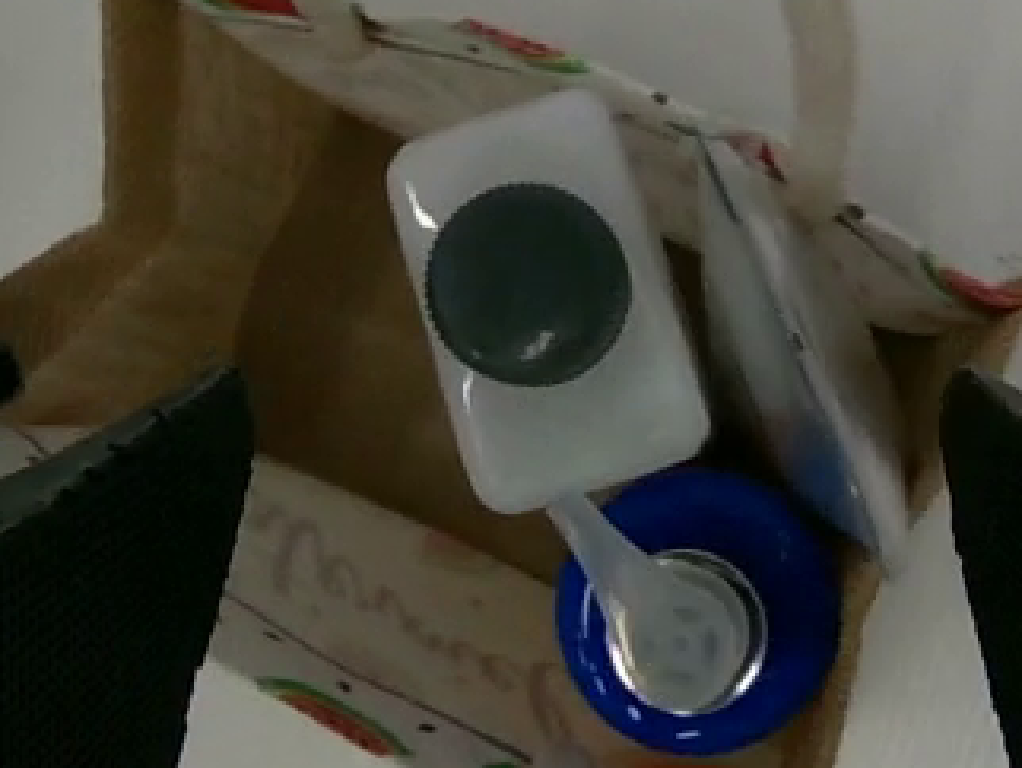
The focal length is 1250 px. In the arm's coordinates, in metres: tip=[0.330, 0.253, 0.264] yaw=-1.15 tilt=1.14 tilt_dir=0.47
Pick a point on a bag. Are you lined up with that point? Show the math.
Bag: at (182, 192)
Where the gripper would land, going straight down: (645, 444)
Error right in the image ~ -0.131 m
Error up in the image ~ 0.074 m
Image right, in the arm's axes = (cos(yaw), sin(yaw)) = (cos(-1.15), sin(-1.15)) = (0.408, -0.913)
Image up, in the arm's axes = (-sin(yaw), cos(yaw)) = (0.913, 0.408)
Move = error right * image right + error up * image up = -0.131 * (0.408, -0.913) + 0.074 * (0.913, 0.408) = (0.014, 0.150) m
New position = tip + move = (0.330, 0.253) + (0.014, 0.150) = (0.344, 0.403) m
Distance to move = sqrt(0.014**2 + 0.150**2) = 0.151 m
Lined up (within 0.02 m)? 0.151 >= 0.02, so no
